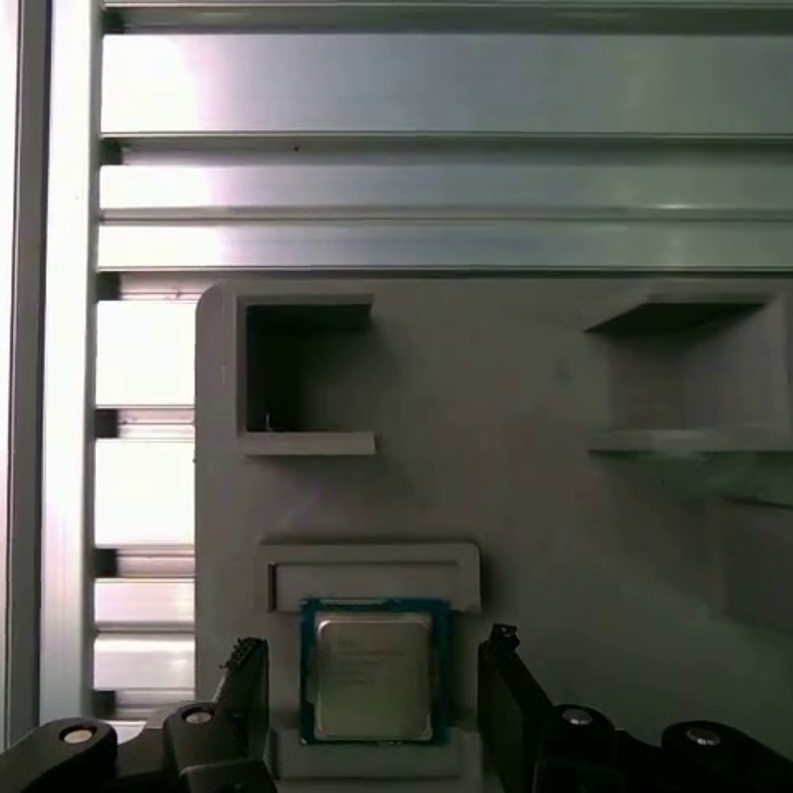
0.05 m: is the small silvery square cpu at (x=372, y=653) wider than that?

nope

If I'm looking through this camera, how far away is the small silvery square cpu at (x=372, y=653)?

approximately 16.5 cm

